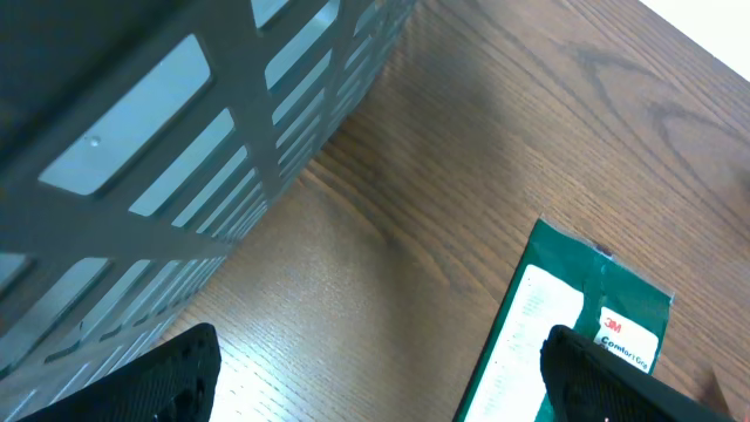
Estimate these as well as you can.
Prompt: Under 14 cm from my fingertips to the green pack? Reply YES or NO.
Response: NO

